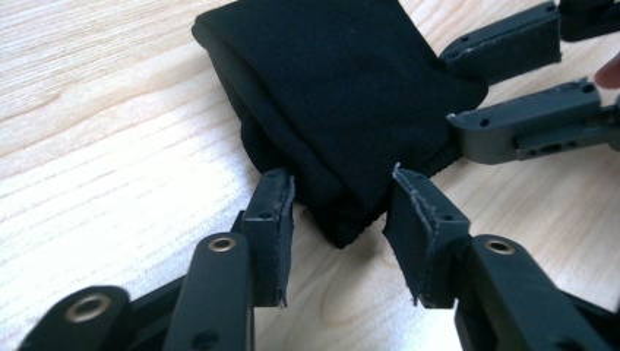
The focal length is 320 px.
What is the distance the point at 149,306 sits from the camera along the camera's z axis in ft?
0.205

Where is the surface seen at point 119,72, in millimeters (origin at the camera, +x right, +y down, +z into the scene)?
(-81, -44, 134)

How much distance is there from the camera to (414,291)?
0.077 metres

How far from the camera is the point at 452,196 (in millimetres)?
129

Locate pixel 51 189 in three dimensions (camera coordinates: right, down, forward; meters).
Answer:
(-0.088, 0.005, 0.108)

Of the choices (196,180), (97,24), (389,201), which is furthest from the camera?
(97,24)

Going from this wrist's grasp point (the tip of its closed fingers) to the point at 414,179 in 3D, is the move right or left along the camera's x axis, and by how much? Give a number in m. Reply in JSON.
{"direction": "right", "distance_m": 0.019}

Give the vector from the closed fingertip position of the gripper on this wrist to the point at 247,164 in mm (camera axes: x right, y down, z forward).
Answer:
(-34, -12, 9)

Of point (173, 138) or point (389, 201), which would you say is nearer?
point (389, 201)

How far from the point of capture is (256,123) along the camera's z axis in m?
0.097

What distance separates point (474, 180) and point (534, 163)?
0.034 metres

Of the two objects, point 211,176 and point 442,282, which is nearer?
point 442,282

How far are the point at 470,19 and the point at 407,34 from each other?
9.9cm

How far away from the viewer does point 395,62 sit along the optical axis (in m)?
0.106

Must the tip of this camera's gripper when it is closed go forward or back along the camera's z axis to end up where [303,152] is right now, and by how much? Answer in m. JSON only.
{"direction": "back", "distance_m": 0.028}

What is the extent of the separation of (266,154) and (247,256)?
41 millimetres

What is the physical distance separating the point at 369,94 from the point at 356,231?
0.042 m

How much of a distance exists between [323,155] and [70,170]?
93mm

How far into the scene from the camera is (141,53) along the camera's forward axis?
141 mm

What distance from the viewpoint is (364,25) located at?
0.112 metres

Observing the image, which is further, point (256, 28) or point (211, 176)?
point (211, 176)

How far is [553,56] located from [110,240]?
174 mm

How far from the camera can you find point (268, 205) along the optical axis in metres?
0.076

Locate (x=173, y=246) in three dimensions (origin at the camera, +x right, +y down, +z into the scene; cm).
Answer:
(-4.5, 2.3, 10.5)

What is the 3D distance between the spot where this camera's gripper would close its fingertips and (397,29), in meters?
0.067

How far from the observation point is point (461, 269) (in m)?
0.067

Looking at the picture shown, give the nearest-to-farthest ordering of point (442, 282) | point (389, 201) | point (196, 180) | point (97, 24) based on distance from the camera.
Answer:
point (442, 282), point (389, 201), point (196, 180), point (97, 24)
